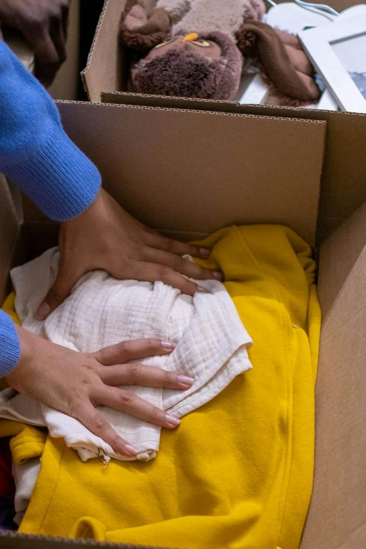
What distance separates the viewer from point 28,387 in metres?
0.80

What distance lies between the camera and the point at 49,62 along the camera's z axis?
103cm

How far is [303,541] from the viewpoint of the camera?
81 cm

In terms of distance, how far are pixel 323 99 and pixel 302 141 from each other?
0.76 ft

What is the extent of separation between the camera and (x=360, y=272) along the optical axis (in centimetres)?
91

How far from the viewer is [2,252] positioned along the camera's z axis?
3.21 ft

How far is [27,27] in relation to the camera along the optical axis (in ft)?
3.31

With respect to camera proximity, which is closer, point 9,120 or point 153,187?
point 9,120

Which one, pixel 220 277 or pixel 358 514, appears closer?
pixel 358 514

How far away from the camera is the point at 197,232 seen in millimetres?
1037

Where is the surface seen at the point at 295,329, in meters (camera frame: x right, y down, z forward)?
(0.11, 0.05, 0.92)

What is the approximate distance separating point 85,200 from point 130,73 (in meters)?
0.35

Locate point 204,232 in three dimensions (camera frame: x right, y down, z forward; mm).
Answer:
(22, -44, 1034)

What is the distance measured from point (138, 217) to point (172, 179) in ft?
0.23

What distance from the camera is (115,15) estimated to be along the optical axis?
1.10 m

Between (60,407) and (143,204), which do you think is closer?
(60,407)

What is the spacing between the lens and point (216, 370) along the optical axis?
33.9 inches

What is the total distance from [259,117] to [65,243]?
0.73 ft

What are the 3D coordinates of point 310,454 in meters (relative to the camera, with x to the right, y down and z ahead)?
(0.11, 0.16, 0.84)

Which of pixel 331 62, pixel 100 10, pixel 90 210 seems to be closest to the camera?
pixel 90 210

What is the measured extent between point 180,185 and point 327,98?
252mm

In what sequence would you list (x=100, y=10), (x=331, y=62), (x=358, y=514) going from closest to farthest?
(x=358, y=514), (x=331, y=62), (x=100, y=10)

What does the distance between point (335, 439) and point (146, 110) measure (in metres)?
0.36
